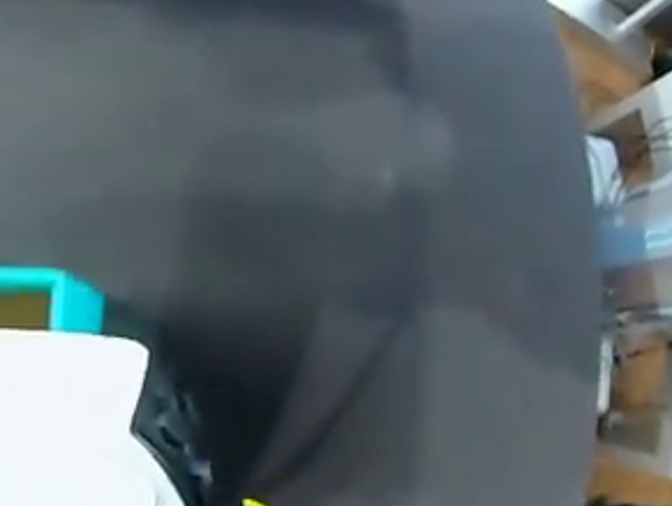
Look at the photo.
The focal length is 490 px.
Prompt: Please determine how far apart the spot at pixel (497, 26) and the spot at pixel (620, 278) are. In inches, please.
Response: ~22.7 in

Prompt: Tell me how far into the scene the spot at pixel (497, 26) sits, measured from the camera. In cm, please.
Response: ~66.0 cm

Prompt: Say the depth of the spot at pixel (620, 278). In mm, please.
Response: ~921 mm

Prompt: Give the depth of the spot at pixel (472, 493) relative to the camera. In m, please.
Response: ~0.528 m

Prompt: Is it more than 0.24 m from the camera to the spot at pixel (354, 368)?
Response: yes

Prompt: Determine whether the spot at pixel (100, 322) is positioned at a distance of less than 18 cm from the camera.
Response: no

